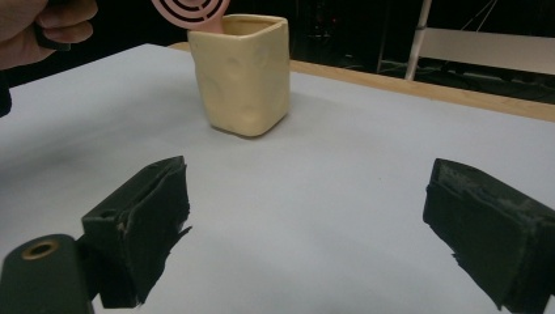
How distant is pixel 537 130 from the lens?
0.301m

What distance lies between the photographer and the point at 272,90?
301 mm

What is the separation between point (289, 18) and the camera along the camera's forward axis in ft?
4.763

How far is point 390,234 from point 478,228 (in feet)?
0.492

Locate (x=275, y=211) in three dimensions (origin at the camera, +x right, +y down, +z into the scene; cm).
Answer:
(-0.1, 4.5, 23.4)

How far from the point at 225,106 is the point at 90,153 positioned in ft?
0.523

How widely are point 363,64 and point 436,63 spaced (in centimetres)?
53.2

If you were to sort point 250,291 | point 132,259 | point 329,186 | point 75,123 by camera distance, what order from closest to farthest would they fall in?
1. point 132,259
2. point 250,291
3. point 329,186
4. point 75,123

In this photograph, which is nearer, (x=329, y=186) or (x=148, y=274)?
(x=148, y=274)

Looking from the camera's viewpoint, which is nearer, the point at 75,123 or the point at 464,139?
the point at 464,139

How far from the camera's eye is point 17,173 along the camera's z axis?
29.1cm

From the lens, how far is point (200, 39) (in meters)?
0.266

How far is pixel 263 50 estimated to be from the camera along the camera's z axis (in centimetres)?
26.5

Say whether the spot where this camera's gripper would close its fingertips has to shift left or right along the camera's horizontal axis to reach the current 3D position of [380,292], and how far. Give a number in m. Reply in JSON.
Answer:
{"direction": "right", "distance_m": 0.056}

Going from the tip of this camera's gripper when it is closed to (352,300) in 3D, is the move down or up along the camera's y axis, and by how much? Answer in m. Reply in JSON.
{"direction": "down", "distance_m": 0.082}

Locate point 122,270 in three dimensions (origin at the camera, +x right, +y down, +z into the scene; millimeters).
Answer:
(-33, 25, 61)

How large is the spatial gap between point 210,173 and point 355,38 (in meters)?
1.780

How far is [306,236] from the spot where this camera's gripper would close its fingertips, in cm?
11.5

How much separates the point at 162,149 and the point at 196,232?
12.8 cm

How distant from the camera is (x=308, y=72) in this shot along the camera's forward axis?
0.509 m

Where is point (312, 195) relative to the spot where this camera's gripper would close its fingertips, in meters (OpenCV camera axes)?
(0.021, 0.027, 0.133)

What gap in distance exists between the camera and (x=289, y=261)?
19.8 centimetres

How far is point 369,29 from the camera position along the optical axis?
1640mm

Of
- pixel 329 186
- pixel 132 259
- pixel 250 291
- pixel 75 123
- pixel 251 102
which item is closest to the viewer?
pixel 132 259

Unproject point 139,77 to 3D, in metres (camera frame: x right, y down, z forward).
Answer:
(-0.234, -0.134, 0.482)

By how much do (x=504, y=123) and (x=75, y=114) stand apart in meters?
0.536

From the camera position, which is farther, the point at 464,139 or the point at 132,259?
the point at 464,139
